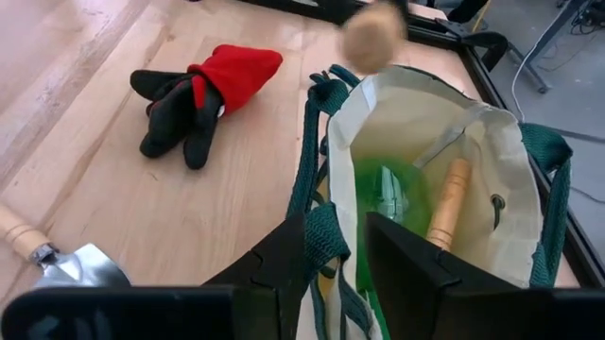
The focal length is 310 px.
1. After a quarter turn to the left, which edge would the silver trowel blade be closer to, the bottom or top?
Bottom
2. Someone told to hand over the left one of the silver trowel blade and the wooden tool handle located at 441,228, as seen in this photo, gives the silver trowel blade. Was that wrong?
No
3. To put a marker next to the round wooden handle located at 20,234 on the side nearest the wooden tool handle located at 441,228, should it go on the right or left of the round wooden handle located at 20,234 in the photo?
Right
